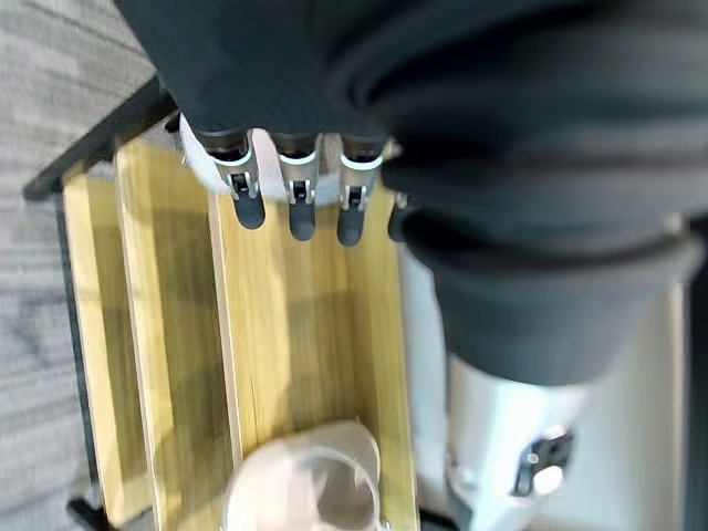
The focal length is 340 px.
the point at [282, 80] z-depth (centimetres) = 7.0
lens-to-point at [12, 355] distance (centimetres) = 51.9
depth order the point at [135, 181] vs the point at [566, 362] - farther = point at [135, 181]
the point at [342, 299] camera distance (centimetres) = 48.6
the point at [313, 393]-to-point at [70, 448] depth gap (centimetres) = 15.1
